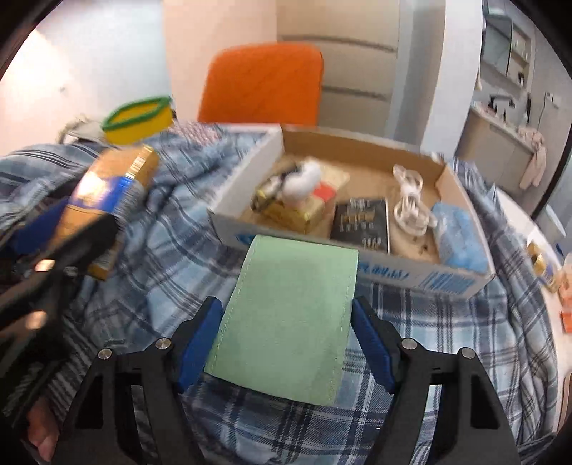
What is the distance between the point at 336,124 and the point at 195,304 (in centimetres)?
101.6

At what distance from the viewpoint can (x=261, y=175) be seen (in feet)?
0.805

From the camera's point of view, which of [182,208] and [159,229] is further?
[182,208]

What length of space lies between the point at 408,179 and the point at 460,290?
5.82 inches

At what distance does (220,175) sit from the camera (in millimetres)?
266

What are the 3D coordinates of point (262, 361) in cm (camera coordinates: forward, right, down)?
(10.0, -1.2, 6.1)

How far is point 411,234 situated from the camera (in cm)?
17.4

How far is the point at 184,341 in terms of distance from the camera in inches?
2.85

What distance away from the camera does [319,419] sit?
0.330 ft

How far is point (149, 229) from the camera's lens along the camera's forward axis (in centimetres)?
18.2

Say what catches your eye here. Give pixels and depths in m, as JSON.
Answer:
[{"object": "plaid cloth", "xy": [447, 340], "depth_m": 0.127}, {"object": "box", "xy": [411, 275], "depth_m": 0.144}]

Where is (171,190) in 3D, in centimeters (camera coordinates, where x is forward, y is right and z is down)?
(23.1, -13.5, -6.0)

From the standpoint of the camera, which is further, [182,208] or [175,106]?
[175,106]

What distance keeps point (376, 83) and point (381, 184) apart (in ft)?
2.695

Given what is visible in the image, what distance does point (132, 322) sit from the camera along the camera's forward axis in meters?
0.131

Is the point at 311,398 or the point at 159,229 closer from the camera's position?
the point at 311,398

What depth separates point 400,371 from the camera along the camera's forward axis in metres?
0.060

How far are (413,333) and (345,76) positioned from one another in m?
0.989
